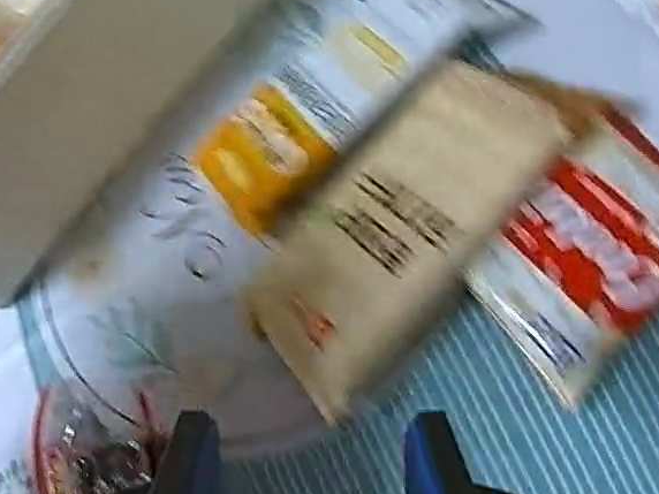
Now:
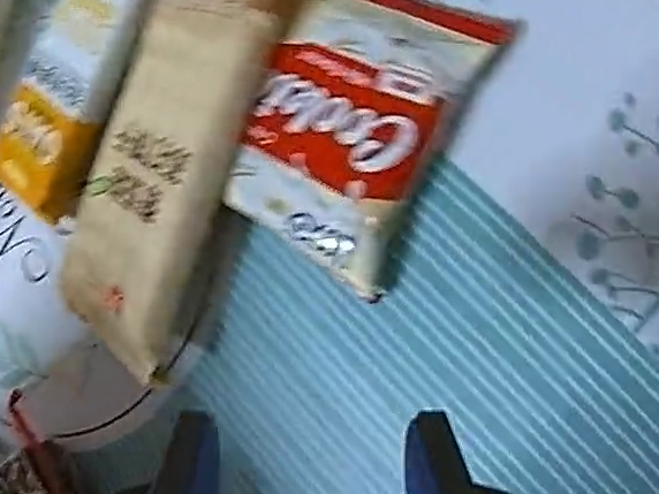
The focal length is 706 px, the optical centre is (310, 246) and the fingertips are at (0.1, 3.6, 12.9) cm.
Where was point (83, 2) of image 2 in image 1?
[365, 39]
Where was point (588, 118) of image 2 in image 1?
out of view
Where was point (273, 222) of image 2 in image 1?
[505, 314]
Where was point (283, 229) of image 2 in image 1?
[514, 323]
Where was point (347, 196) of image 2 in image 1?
[590, 317]
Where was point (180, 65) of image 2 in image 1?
[461, 141]
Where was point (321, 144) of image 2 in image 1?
[577, 261]
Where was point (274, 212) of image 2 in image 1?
[512, 305]
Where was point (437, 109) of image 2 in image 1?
out of view
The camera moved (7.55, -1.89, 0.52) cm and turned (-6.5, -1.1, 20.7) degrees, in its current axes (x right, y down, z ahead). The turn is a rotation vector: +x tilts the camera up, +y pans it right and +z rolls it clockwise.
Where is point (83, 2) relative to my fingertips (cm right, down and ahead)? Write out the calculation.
In image 1: (365, 39)
Lens distortion: too large to triangulate
Depth ≈ 23.9 cm
Right of the camera ≈ -8.3 cm
Down from the camera ≈ -8.9 cm
From the fingertips = (right, down, depth) - fingertips = (-8.3, -8.9, 23.9) - (0.1, 3.6, 12.9) = (-8.4, -12.5, 11.0) cm
Between the fingers? no
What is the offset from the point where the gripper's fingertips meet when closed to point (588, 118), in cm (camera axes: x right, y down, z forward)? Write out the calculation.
In image 1: out of view, so can't triangulate
Depth ≈ 17.9 cm
Right of the camera ≈ 7.5 cm
Down from the camera ≈ -3.5 cm
From the fingertips = (right, down, depth) - fingertips = (7.5, -3.5, 17.9) - (0.1, 3.6, 12.9) = (7.4, -7.1, 5.0) cm
Between the fingers? no
